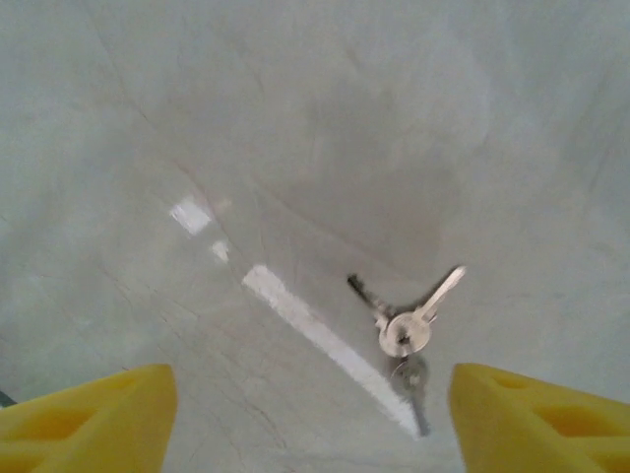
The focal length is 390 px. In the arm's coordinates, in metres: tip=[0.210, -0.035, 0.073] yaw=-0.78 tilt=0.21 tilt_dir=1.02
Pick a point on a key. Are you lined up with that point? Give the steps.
Key: pixel (409, 330)
Spot straight below the gripper: (318, 290)
Gap right in the image: about 0.035 m
Gap up in the image: about -0.016 m
Image right, in the arm's axes = (cos(yaw), sin(yaw)) = (cos(-0.78), sin(-0.78)) = (0.711, -0.703)
Image up, in the arm's axes = (-sin(yaw), cos(yaw)) = (0.703, 0.711)
Move = gap right * image right + gap up * image up = 0.035 * (0.711, -0.703) + (-0.016) * (0.703, 0.711) = (0.014, -0.036) m
Goal = tip + move = (0.210, -0.035) + (0.014, -0.036) = (0.224, -0.071) m
Length of the move = sqrt(0.014^2 + (-0.036)^2) = 0.039 m
Lined up (within 0.02 m)? 0.039 >= 0.02, so no
